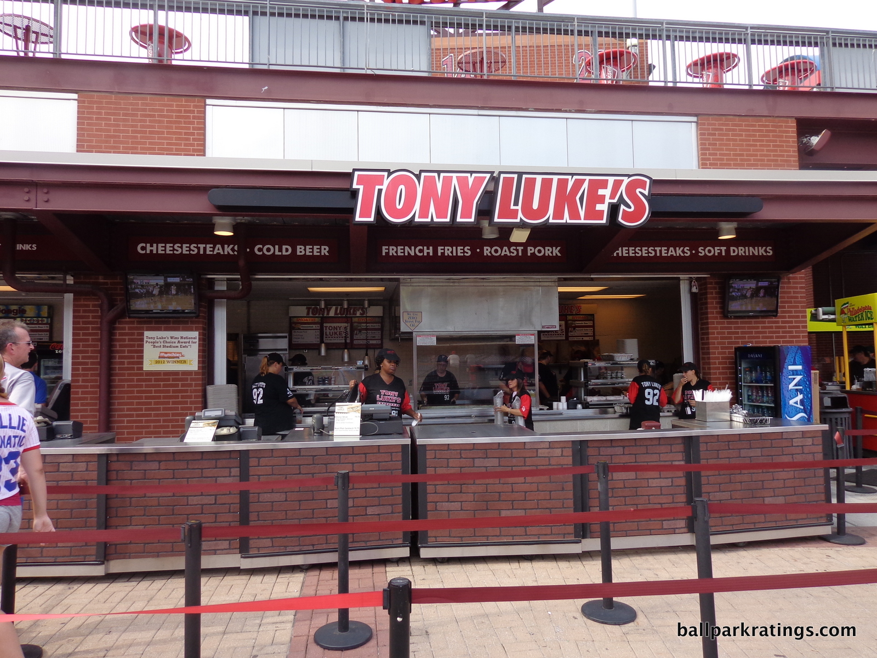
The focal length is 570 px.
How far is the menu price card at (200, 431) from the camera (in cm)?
495.3
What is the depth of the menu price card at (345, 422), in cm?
509.8
